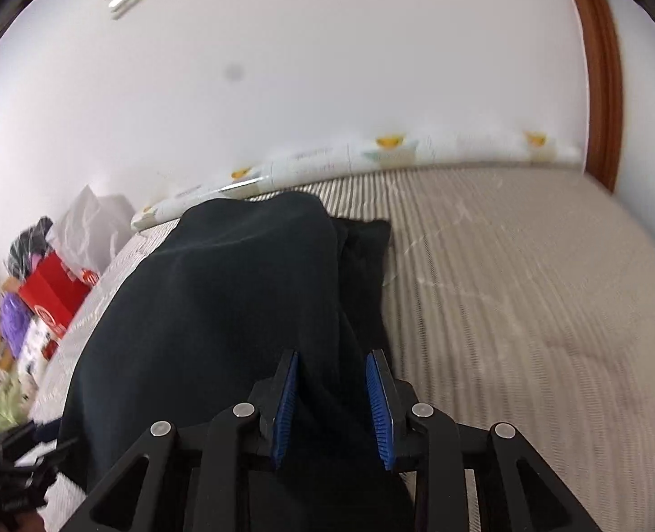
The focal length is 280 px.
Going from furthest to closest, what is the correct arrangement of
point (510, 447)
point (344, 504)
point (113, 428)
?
point (113, 428), point (344, 504), point (510, 447)

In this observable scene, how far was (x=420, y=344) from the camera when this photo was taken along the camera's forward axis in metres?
0.19

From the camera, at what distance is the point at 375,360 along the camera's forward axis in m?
0.10

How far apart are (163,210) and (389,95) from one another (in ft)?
1.51

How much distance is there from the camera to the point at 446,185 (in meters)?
0.35

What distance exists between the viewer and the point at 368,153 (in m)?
0.39

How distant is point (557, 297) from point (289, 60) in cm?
44.6

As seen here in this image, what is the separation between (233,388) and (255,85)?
42.3 cm

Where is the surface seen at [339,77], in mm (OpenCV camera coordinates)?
(17, -277, 342)

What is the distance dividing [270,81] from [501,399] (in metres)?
0.47

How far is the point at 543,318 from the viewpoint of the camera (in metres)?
0.17

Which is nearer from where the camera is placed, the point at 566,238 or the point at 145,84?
the point at 566,238

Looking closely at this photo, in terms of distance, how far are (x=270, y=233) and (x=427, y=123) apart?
31.7 centimetres

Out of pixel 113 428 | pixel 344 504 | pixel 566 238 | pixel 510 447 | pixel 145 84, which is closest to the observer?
pixel 510 447

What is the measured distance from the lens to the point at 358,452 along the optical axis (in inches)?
3.89

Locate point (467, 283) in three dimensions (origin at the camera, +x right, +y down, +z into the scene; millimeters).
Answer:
(122, 14, 221)

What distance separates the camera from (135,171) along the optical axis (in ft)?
1.56

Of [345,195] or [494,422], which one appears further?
[345,195]

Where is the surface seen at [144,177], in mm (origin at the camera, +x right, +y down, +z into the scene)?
(-391, -197, 484)

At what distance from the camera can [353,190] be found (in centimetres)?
39.9

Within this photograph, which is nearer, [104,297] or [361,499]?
[361,499]

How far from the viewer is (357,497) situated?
3.42 inches

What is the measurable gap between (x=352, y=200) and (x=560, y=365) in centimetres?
31.6
